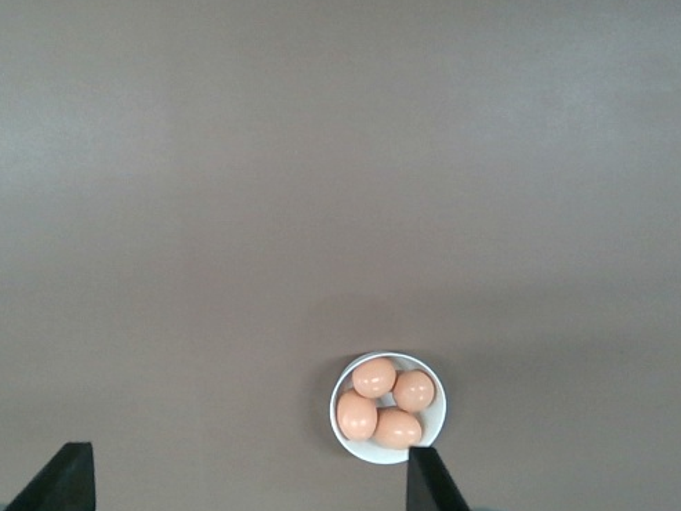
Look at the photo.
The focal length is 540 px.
### Can the hand, opened 7.5 cm, get around the brown egg at (372,377)? Return a boolean.
True

### distance from camera to the bowl at (368,450)?
I'd say 55.6 cm.

### Depth of the brown egg at (372,377) from the viewer?
Its depth is about 53.6 cm.

